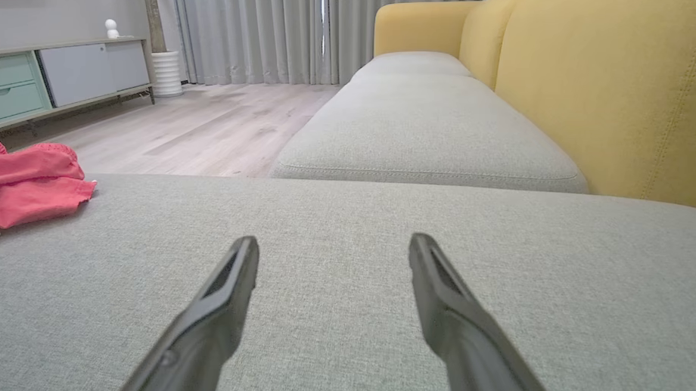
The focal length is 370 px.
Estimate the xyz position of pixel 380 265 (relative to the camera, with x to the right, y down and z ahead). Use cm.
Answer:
(2.5, 5.6, 29.3)

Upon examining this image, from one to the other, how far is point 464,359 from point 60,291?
1.023 feet

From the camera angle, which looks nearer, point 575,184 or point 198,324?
point 198,324

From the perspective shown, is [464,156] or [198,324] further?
[464,156]

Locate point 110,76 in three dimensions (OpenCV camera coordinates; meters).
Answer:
(-1.588, -0.801, 2.433)

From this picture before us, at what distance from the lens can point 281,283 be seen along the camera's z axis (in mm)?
273

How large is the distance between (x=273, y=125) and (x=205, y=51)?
2.05m

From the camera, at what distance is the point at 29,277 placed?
0.28m

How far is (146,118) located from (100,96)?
0.30 m

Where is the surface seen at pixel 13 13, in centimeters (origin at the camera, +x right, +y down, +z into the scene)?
(-198.6, -108.6, 209.9)

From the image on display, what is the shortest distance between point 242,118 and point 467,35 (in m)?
1.47

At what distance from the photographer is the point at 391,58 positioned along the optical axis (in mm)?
2209

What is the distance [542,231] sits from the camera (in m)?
0.35

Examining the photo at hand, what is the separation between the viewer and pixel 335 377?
20.4 centimetres

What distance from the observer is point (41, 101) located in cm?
197.1

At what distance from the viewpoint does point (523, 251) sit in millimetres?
319

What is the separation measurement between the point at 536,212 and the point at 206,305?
1.270ft

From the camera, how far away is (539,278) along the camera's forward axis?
286 mm

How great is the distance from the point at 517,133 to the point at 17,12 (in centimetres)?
286.3

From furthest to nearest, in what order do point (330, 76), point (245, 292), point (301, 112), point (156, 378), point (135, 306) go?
point (330, 76), point (301, 112), point (135, 306), point (245, 292), point (156, 378)

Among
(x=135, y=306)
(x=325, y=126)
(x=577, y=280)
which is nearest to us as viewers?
(x=135, y=306)

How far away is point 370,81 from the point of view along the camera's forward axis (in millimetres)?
1334

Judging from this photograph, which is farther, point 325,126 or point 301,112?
point 301,112
